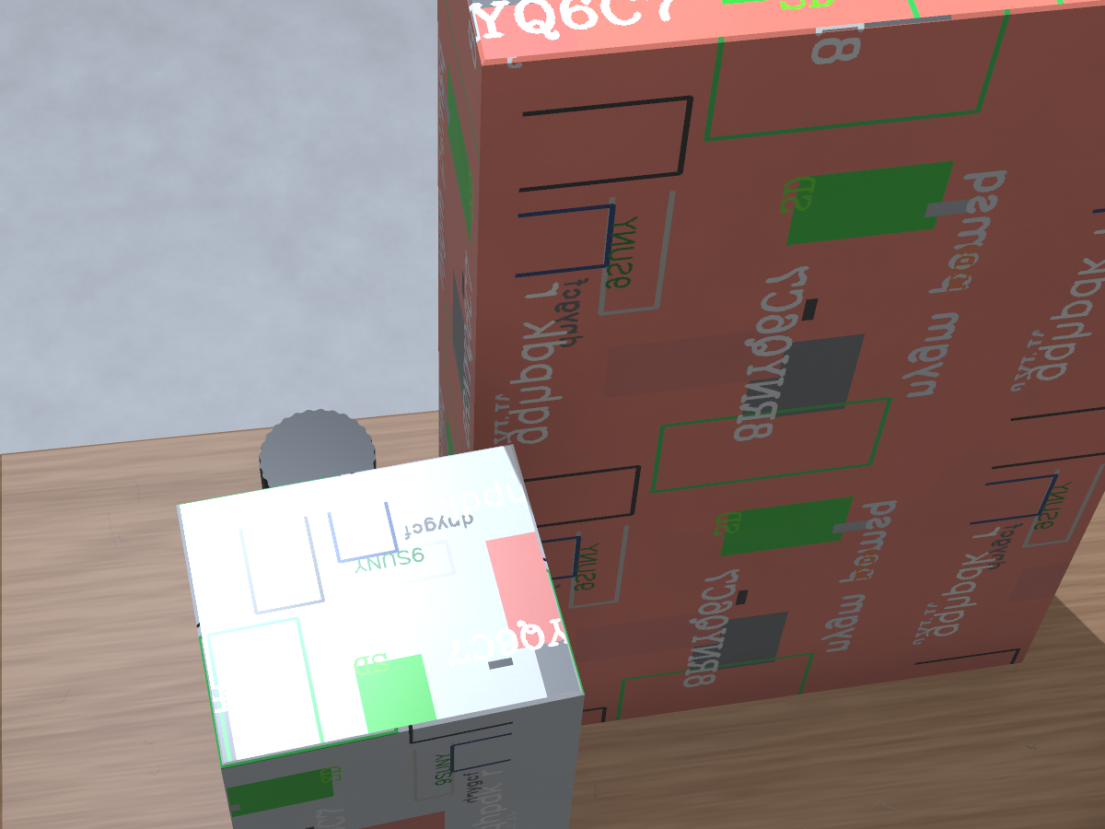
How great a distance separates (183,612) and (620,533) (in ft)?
0.59

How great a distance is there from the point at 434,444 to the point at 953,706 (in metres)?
0.20

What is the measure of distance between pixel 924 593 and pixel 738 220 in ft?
0.67

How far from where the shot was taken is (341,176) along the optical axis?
1915mm

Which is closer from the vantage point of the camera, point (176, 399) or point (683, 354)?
point (683, 354)

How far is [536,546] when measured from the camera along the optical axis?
0.47 m

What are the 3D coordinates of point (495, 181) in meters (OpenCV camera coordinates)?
(-0.012, -0.049, 0.434)

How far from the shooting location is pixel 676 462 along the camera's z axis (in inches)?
21.13

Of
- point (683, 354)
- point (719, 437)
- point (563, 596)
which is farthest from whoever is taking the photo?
point (563, 596)

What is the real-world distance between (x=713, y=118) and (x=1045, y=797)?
30.9 centimetres

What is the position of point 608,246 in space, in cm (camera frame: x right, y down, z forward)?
(1.2, -3.8, 45.8)

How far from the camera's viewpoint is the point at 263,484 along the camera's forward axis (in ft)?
2.27

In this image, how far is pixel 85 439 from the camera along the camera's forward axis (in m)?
1.73

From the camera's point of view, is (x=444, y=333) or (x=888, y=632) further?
(x=888, y=632)

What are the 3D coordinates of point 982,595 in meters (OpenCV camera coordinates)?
(0.132, 0.056, 0.630)

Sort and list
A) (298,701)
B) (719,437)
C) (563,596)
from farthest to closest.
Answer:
(563,596), (719,437), (298,701)

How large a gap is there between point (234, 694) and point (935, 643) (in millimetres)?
284

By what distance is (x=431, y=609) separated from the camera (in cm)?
45.5

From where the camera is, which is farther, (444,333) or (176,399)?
(176,399)

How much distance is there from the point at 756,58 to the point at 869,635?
0.880 ft

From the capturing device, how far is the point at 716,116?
429mm

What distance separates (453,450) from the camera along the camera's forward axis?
57.2 centimetres

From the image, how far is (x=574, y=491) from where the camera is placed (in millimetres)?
539
